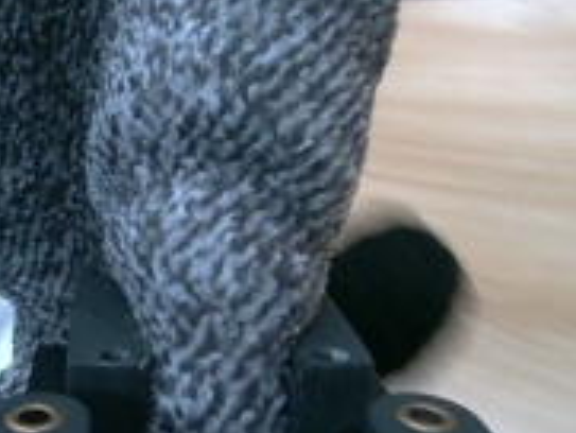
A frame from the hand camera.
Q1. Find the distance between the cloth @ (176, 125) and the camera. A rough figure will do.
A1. 8 centimetres

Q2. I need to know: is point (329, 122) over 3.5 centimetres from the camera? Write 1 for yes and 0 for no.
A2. 1

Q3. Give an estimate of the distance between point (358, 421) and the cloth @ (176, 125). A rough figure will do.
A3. 4 centimetres

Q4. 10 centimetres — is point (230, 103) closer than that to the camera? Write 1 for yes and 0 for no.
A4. 1

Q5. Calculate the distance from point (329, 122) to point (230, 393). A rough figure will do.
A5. 3 centimetres

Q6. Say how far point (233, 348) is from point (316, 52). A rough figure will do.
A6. 3 centimetres

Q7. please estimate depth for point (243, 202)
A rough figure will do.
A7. 8 centimetres

